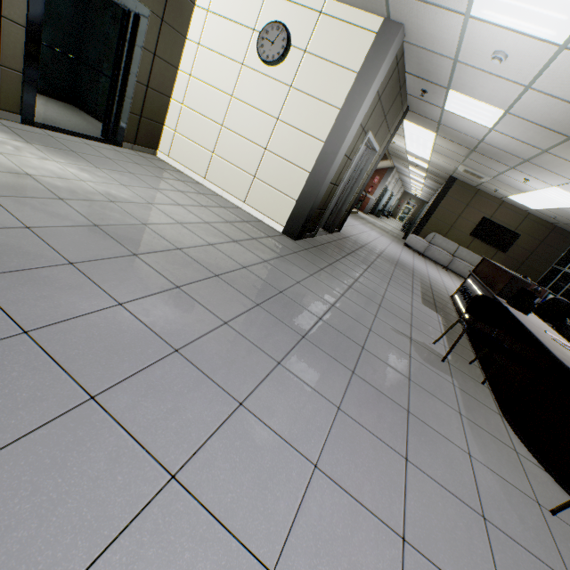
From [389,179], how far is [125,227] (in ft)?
64.4

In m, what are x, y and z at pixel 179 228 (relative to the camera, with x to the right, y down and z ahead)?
(-1.21, -0.65, 3.27)

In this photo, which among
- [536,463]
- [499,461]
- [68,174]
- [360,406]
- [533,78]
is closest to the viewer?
[360,406]

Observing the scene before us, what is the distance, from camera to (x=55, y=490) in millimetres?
957

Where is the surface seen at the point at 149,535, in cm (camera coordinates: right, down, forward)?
(-46, 85, 96)

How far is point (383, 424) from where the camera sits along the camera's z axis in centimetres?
198

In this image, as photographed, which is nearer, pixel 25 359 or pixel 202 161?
pixel 25 359

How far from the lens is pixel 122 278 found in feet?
6.75

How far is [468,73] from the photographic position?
4.12m

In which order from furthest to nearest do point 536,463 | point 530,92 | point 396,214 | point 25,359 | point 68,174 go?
1. point 396,214
2. point 530,92
3. point 68,174
4. point 536,463
5. point 25,359

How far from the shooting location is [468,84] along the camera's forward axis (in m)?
4.40

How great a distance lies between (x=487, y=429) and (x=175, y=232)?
358 centimetres

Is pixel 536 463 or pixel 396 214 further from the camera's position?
pixel 396 214

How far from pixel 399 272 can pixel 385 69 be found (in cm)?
420

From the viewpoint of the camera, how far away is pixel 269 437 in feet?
4.88

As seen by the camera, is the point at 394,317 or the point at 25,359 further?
the point at 394,317

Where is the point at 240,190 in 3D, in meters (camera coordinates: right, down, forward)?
(-0.84, -1.77, 5.32)

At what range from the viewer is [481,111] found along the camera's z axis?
16.6ft

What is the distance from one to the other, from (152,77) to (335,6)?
10.5ft

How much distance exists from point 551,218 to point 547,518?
1128 cm

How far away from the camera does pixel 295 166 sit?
4.81 m

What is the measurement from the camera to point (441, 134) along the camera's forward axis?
288 inches

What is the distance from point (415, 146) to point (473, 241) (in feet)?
16.1
